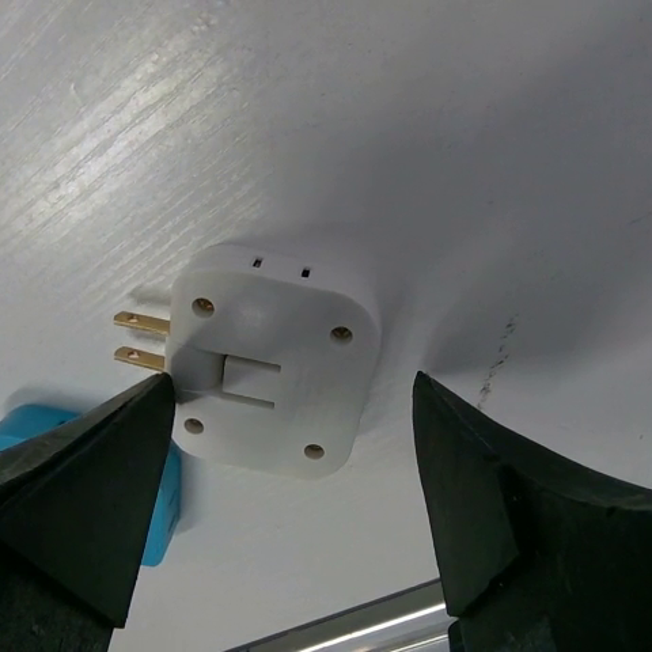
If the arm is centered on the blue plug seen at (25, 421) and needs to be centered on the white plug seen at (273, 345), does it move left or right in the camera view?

right

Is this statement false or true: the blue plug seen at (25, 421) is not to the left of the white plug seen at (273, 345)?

false

